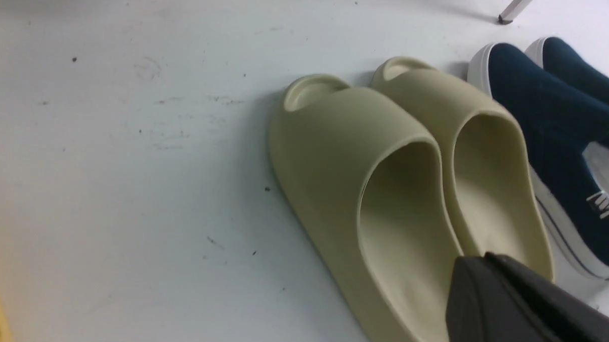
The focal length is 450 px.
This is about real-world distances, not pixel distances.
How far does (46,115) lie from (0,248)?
0.10m

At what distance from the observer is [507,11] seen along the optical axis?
0.60 m

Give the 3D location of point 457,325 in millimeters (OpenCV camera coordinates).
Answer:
(36, 36, 106)

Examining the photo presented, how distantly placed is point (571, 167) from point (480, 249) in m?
0.15

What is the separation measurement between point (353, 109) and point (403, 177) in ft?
0.21

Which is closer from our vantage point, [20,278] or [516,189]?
[20,278]

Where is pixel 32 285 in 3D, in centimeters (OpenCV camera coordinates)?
(-15.6, 6.6, 26.2)

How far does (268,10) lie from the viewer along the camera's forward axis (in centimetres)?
45.9

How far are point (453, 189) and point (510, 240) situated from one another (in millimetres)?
80

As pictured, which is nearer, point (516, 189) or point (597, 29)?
point (516, 189)

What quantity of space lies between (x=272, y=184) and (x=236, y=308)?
0.332ft

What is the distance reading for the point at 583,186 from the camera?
40.7 cm

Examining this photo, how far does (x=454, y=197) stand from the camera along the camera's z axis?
1.140ft

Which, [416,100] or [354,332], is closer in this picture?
[354,332]

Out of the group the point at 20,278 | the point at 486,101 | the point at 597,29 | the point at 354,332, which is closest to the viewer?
the point at 20,278

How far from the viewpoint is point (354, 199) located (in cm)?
29.6

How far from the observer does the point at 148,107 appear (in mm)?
351

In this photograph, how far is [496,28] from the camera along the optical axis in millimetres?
600

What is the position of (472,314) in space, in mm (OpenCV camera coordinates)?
(35, 30, 96)

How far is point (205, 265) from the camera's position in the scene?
0.991 feet

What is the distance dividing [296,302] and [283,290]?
1.2cm

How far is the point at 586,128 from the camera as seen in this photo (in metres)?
0.43

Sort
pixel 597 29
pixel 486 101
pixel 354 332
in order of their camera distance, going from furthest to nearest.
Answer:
pixel 597 29
pixel 486 101
pixel 354 332
